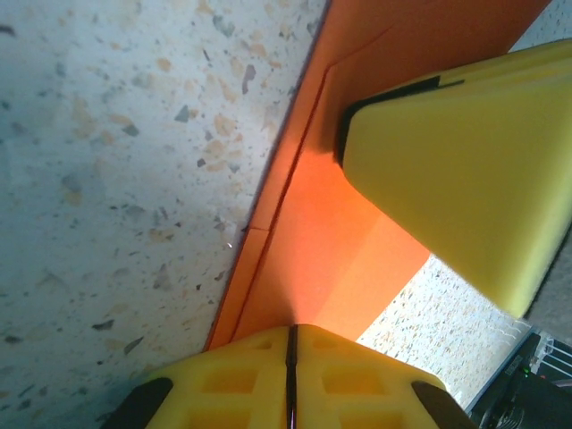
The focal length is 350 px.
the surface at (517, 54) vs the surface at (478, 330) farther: The surface at (478, 330).
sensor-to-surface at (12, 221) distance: 45 millimeters.
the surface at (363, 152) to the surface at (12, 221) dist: 57 millimeters.
